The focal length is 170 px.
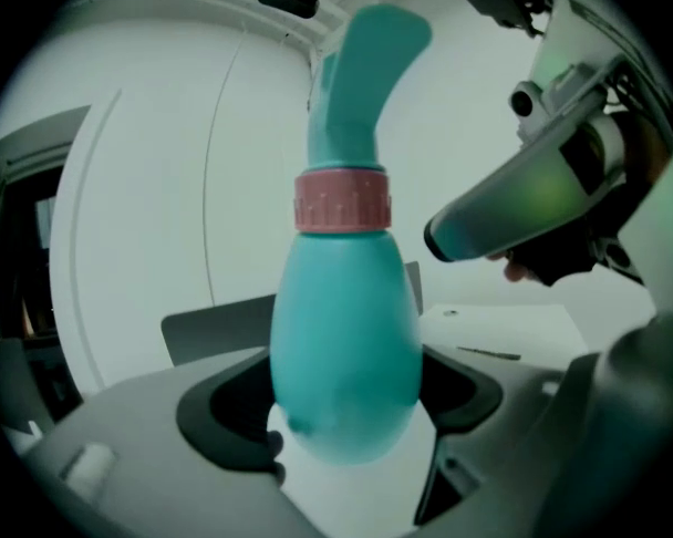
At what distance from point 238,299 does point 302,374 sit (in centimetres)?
52.7

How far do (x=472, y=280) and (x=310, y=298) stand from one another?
2.882ft

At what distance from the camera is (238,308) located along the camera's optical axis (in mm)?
276

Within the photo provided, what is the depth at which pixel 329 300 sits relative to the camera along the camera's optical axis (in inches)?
2.49

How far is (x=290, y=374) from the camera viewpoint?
7.0cm

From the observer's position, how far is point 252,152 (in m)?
0.539

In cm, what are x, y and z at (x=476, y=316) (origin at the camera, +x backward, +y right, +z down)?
(-54.1, 56.2, 19.5)

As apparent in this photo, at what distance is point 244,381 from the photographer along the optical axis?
0.067 metres

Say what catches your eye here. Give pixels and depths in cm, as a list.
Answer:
- pink collar (341, 199): 6.1 cm

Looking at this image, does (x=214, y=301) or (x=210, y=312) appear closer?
(x=210, y=312)

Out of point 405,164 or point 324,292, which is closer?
point 324,292

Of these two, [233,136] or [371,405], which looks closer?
[371,405]

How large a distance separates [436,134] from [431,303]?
0.943 m

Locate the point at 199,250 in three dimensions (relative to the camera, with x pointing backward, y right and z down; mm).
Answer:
(-428, -417, -53)

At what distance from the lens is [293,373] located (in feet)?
0.227

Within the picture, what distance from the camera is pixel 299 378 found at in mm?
68

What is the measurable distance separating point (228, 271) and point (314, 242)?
53.3 cm

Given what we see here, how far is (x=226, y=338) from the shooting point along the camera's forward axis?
0.259 meters
